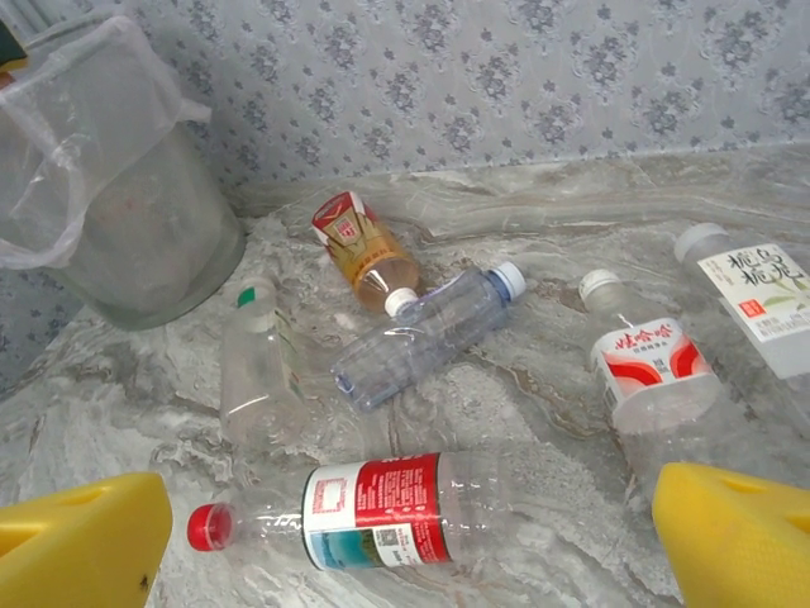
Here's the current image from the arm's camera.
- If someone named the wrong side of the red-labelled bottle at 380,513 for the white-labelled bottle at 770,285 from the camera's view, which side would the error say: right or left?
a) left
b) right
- a
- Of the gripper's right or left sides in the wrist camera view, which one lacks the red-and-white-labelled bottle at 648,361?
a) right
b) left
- b
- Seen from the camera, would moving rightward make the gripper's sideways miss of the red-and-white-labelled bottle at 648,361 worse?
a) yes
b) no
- b
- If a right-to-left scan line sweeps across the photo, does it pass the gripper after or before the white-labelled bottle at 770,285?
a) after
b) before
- a
